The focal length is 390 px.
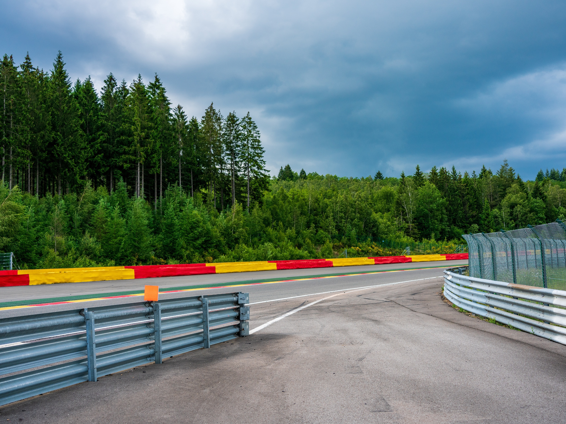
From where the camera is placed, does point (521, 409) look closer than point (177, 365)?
Yes

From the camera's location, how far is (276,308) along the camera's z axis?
485 inches

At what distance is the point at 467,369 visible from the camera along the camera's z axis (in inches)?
218

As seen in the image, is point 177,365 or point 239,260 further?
point 239,260

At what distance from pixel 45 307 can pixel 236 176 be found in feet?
171

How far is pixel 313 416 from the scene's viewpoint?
3941 mm

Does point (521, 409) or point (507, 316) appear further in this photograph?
point (507, 316)

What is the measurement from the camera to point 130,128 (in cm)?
5603

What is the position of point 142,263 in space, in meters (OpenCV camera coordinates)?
(-12.72, 4.67, 35.72)

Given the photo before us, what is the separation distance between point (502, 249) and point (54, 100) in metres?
57.1

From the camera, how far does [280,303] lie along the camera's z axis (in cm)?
1349

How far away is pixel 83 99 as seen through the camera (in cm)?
6107

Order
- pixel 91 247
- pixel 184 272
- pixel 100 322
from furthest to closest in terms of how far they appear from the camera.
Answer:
pixel 91 247 > pixel 184 272 > pixel 100 322

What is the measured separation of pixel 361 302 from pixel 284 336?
616 centimetres

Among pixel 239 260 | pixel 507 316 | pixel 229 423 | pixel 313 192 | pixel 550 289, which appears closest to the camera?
pixel 229 423

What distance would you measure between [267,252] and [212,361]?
116ft

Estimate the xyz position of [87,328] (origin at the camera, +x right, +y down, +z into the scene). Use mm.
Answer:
(-2467, 1476, 4989)

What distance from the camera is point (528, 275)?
9811 mm

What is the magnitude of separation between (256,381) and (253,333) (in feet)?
11.0

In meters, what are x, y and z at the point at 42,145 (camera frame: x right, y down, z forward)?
(-29.82, -8.22, 49.18)

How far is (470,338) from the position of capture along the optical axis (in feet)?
24.8

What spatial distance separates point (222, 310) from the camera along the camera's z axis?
24.7 feet

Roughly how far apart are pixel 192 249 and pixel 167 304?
35.7 m
